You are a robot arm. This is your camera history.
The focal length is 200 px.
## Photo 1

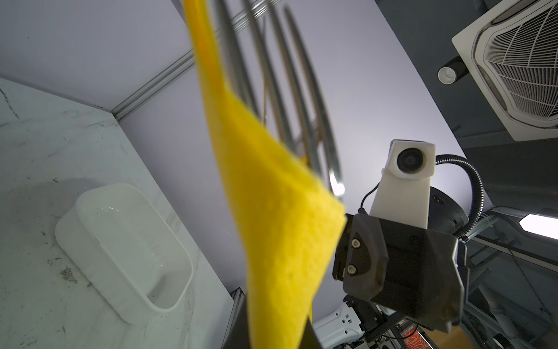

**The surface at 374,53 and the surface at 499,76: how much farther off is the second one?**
approximately 73.6 cm

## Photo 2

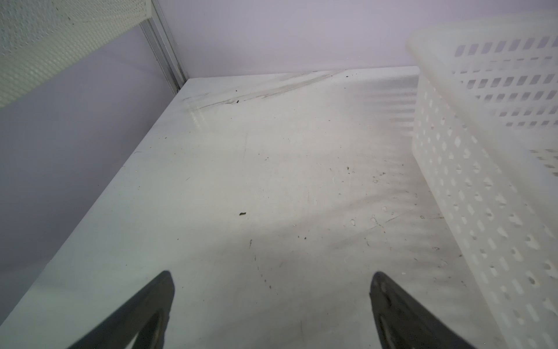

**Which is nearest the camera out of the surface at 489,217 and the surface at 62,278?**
the surface at 489,217

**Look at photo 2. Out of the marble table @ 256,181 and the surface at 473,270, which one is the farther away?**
the marble table @ 256,181

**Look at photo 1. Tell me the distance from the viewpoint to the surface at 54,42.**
approximately 41.2 cm

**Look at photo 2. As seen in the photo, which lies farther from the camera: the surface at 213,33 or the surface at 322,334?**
the surface at 213,33

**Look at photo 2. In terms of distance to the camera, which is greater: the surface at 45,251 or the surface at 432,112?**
the surface at 45,251

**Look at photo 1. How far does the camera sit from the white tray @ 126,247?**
approximately 41.2 cm

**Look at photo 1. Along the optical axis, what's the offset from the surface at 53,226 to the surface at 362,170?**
approximately 38.3 cm

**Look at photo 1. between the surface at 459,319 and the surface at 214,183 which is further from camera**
the surface at 214,183

